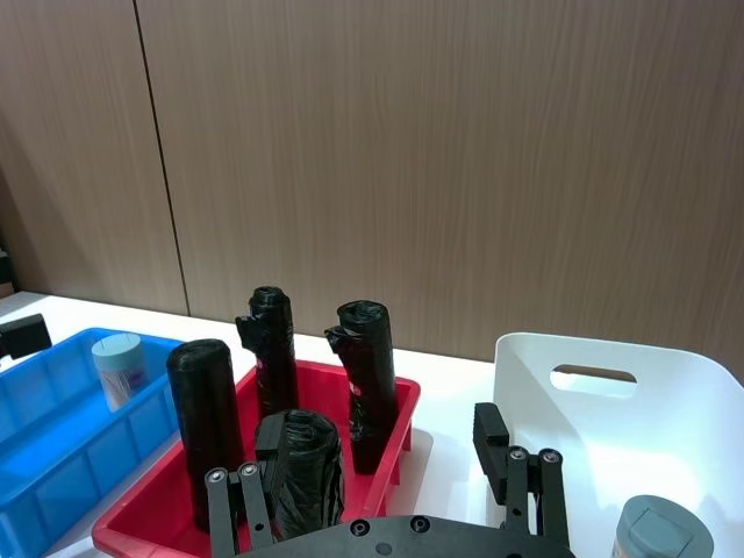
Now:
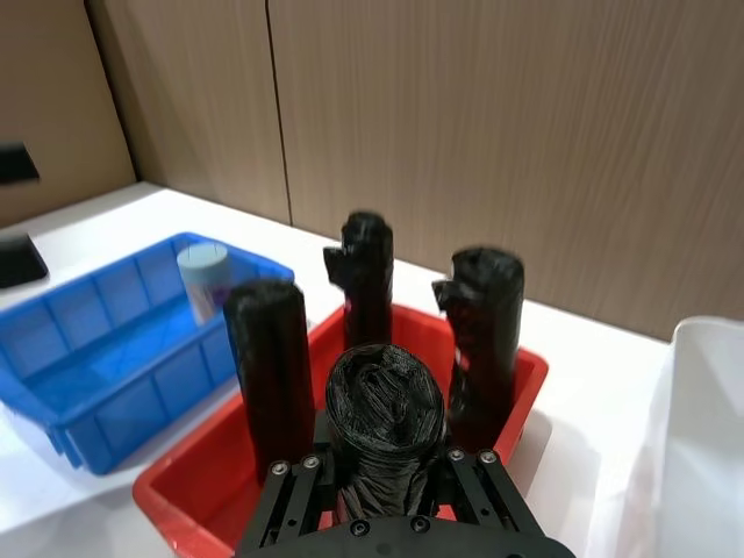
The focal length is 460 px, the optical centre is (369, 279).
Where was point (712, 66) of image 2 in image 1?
[490, 169]
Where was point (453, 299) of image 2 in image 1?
[342, 339]
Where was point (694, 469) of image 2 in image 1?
[532, 445]
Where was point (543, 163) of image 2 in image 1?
[396, 240]
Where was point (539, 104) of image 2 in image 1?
[387, 197]
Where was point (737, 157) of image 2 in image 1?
[518, 225]
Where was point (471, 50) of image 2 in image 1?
[331, 162]
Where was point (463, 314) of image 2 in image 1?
[350, 350]
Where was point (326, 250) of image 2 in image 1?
[237, 319]
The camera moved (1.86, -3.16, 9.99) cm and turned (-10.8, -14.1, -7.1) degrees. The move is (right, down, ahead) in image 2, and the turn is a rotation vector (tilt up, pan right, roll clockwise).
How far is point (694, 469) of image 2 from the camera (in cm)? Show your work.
In image 1: (532, 445)
Lens distortion: small
Without the rotation = (532, 445) rotated by (10.8, 14.1, 7.1) degrees = (641, 393)
Disparity in y = 393 - 469 = -76 px
Pixels from centre = 393 - 279 = 114 px
Depth = (focal length · move down - pixels from centre · move ahead) / disparity = (460 · (-3.16) - 114 · 9.99) / (-76) = (-1453.6 - 1138.86) / (-76) = -2592.46 / (-76) = 34.1 cm
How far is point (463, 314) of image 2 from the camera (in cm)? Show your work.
In image 1: (350, 350)
Lens distortion: small
Without the rotation = (350, 350) rotated by (10.8, 14.1, 7.1) degrees = (461, 267)
Disparity in y = 267 - 314 = -47 px
Pixels from centre = 267 - 279 = -12 px
Depth = (focal length · move down - pixels from centre · move ahead) / disparity = (460 · (-3.16) - (-12) · 9.99) / (-47) = (-1453.6 - (-119.88)) / (-47) = -1333.72 / (-47) = 28.4 cm
